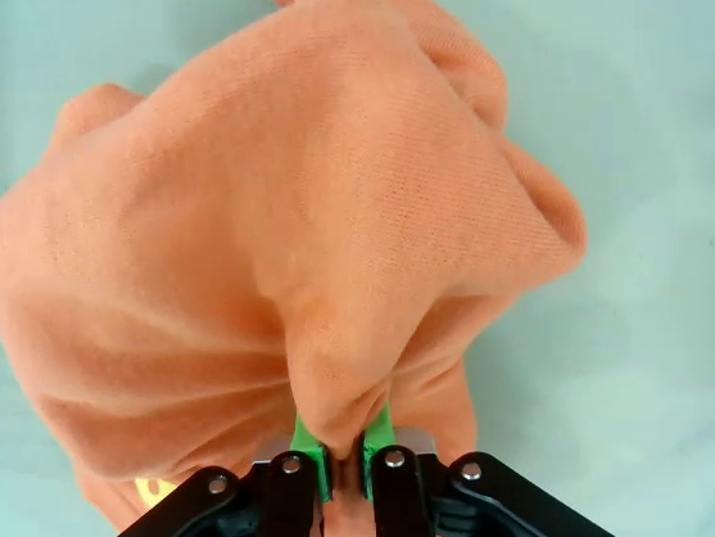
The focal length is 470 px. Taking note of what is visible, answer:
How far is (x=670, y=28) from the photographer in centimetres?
13.8

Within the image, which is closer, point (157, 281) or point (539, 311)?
point (157, 281)

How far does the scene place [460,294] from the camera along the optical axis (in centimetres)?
11.4

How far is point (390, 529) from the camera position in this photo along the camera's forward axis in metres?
0.079

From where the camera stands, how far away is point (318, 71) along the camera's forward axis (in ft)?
0.286

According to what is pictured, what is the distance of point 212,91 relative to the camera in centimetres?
8.5

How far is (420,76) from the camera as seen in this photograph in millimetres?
88

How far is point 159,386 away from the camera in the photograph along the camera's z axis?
4.62 inches

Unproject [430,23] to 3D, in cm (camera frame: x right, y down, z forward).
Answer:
(2.0, -6.8, 11.6)

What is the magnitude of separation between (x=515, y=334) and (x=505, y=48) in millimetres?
111

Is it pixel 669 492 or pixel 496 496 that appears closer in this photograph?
pixel 496 496

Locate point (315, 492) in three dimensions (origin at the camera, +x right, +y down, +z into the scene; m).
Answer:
(-0.009, 0.048, 0.092)

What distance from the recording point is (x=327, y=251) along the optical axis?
0.333 feet

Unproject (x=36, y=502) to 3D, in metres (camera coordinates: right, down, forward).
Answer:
(-0.202, 0.143, 0.215)

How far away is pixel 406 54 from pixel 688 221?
0.513 ft

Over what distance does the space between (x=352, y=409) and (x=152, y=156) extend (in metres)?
0.076

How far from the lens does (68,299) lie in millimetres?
99

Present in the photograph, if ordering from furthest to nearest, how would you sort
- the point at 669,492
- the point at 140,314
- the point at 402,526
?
the point at 669,492
the point at 140,314
the point at 402,526

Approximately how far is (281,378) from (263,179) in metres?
0.059

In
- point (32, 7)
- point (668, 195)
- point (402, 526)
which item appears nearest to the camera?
point (402, 526)

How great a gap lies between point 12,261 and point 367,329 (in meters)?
0.089

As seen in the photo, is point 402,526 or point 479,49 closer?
point 402,526

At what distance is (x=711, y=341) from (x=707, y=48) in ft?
0.473
